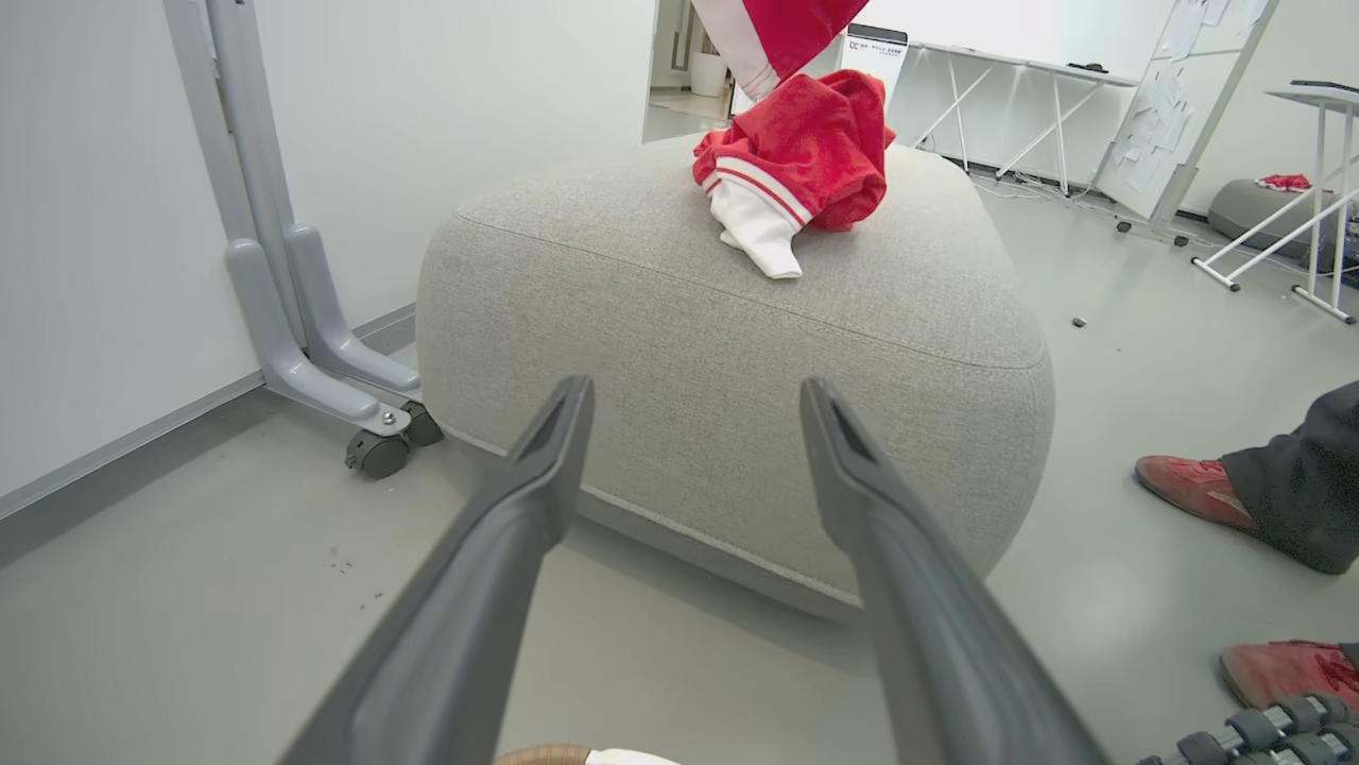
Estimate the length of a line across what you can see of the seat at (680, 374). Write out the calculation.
Physical size ≈ 52.4 cm
Endpoints: (419, 362), (1054, 392)
Size in pixels = √((1054 − 419)² + (392 − 362)²) = 636 px
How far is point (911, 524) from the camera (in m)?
0.070
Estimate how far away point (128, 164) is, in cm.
43.2
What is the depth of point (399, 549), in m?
0.520
